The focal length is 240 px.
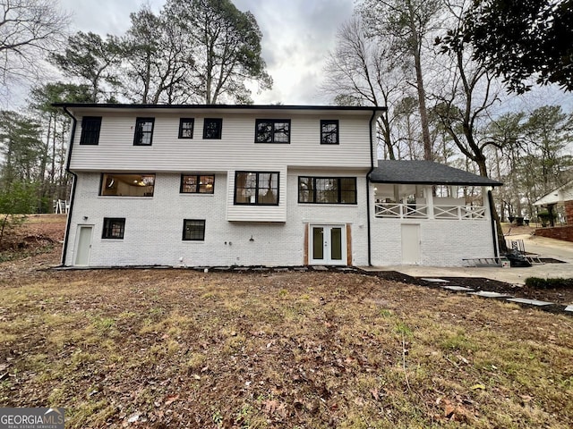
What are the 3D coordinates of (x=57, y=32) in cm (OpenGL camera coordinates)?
(-1079, 859, -1109)

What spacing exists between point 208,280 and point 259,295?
8.84ft

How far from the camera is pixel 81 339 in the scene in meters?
3.54

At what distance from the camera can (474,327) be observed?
155 inches

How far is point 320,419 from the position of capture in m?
2.14

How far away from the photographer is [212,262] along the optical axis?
1093 centimetres

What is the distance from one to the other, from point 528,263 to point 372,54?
1703cm

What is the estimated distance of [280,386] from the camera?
259 centimetres

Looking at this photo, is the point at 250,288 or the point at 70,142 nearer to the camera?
the point at 250,288

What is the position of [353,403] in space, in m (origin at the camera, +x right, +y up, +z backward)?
(0.65, -1.86, -2.30)

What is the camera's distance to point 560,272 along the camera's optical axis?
8469 mm

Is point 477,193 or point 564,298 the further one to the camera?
point 477,193

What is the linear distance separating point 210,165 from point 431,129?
17.1 metres

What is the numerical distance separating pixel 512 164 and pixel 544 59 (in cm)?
1294

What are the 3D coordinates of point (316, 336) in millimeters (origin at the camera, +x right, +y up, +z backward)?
(472, -1925, -3705)

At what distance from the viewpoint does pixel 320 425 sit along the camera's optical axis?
2.06m

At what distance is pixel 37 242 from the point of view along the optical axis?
13.8 m

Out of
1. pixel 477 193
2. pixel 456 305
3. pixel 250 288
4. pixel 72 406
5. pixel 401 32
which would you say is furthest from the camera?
pixel 477 193

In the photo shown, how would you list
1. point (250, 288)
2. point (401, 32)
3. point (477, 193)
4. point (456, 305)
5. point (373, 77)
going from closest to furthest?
point (456, 305)
point (250, 288)
point (401, 32)
point (373, 77)
point (477, 193)

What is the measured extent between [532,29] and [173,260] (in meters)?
13.5

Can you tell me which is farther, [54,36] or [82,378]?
[54,36]

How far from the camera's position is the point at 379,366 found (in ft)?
9.47

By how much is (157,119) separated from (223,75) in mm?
8714
